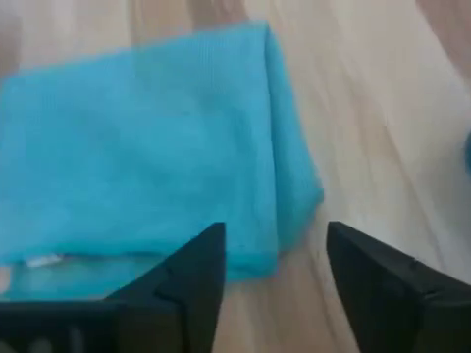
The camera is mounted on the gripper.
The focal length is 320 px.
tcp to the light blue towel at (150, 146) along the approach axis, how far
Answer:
7.3 centimetres.
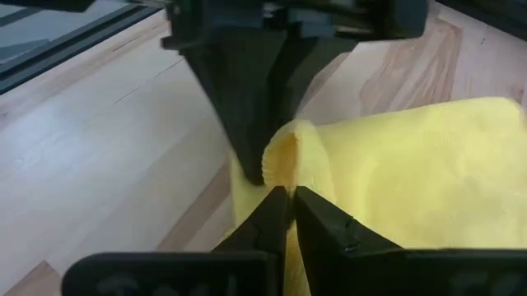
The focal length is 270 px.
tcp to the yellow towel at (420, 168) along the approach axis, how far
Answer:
4.4 centimetres.
